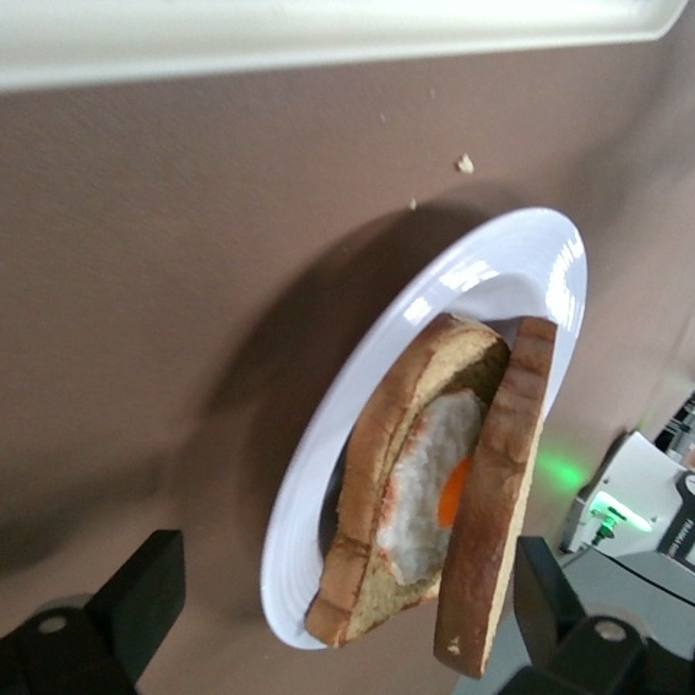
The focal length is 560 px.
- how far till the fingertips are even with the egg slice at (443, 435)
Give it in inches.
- 2.6 in.
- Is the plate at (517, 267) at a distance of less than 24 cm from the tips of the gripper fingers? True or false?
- true
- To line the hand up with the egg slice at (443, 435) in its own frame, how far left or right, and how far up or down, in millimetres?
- The sideways and vertical offset from the gripper's axis to the egg slice at (443, 435) is 34 mm to the right and 24 mm up.
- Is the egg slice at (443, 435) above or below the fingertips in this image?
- The egg slice at (443, 435) appears above the fingertips in the image.
